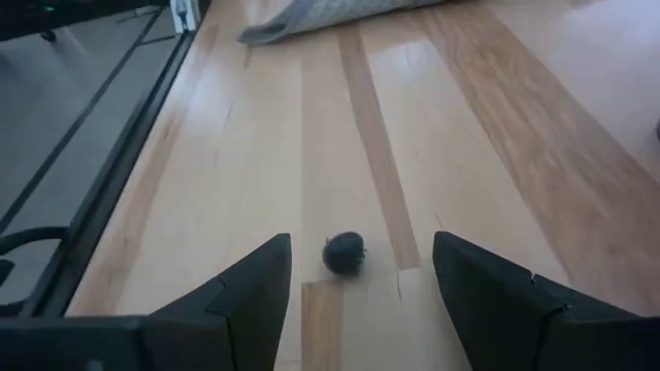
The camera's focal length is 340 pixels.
For this photo, is the point at (329, 216) or the point at (436, 65) closer to the camera?
The point at (329, 216).

Quick one: the point at (57, 305) or the point at (554, 108), which is farther out from the camera?
The point at (554, 108).

Is the point at (646, 268) farther from the camera than the point at (151, 233), or is it the other way around?
The point at (151, 233).

What's the spatial distance between the point at (57, 305) and the point at (329, 216)?
About 116mm.

